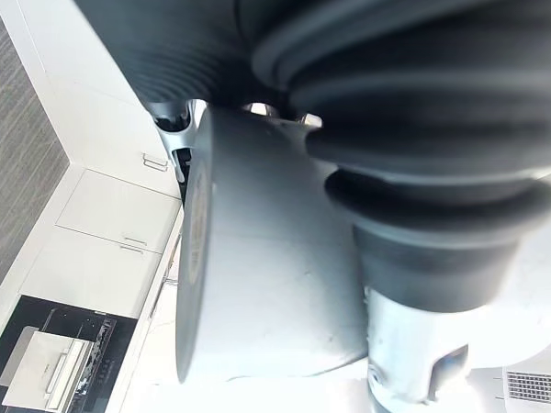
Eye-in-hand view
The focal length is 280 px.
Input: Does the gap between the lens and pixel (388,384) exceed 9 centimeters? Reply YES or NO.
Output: NO
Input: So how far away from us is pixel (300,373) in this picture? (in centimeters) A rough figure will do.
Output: 8
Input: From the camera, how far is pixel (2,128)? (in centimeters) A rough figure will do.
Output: 116
